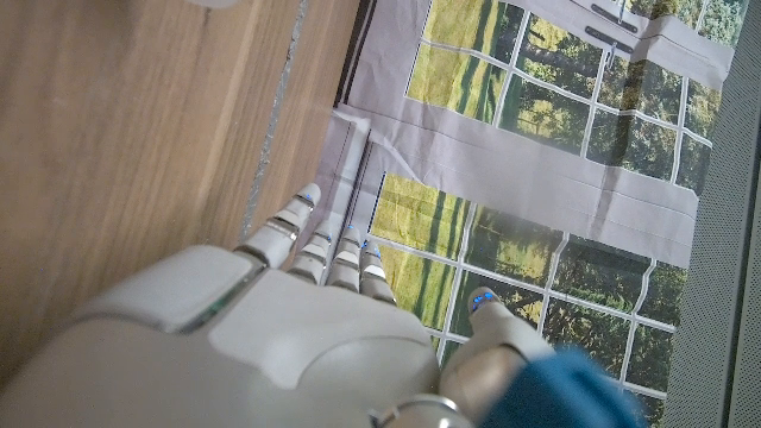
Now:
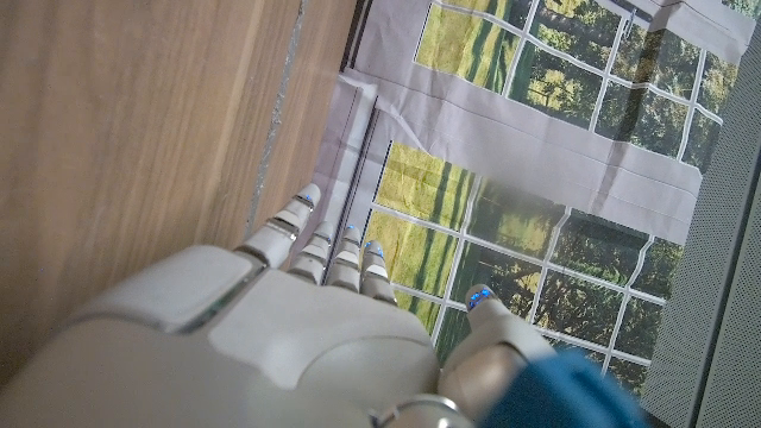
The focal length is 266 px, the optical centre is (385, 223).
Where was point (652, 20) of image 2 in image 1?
[632, 52]
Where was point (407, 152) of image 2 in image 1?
[401, 183]
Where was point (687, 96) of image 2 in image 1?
[675, 121]
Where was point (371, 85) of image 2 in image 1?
[364, 119]
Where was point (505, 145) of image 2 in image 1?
[499, 173]
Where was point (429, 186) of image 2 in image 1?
[425, 215]
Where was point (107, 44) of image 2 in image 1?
[68, 108]
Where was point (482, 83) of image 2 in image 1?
[472, 114]
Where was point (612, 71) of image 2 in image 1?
[599, 100]
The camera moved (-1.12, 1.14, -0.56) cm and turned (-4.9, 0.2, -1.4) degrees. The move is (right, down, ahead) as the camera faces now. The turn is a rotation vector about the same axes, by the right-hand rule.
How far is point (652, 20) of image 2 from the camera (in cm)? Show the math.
Same point in image 1: (632, 52)
Lens distortion: small, but non-square pixels can throw off triangulation
Depth by eye ≈ 56.1 cm
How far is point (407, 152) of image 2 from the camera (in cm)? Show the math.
Same point in image 1: (401, 183)
Lens distortion: small
Without the rotation = (401, 183) rotated by (4.9, -0.2, 1.4) degrees = (402, 160)
Disparity in y = 160 - 152 = 8 px, too small to triangulate
Depth by eye ≈ 52.7 cm
